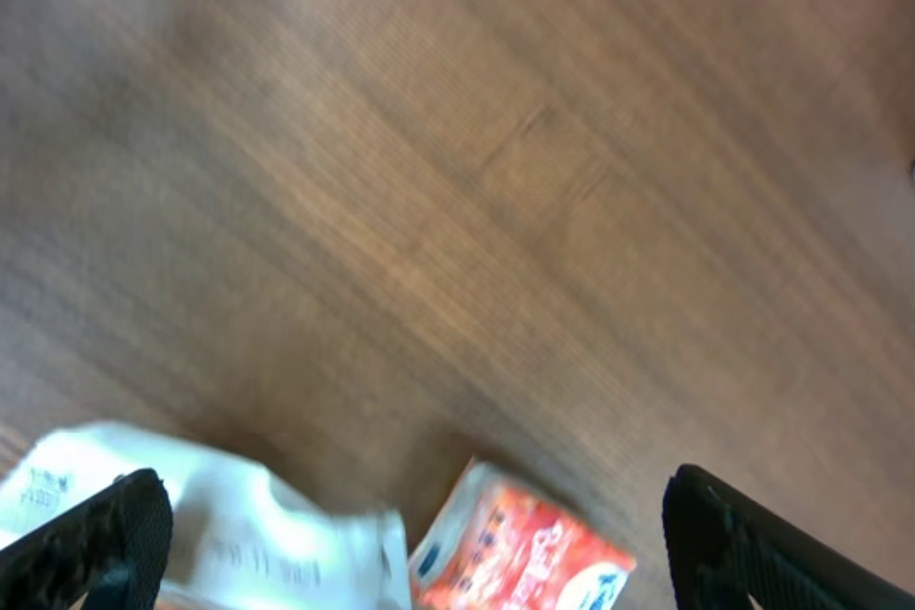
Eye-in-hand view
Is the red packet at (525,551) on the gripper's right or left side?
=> right
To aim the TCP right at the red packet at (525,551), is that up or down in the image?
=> down
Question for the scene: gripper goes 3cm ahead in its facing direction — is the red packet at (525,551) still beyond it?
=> Yep
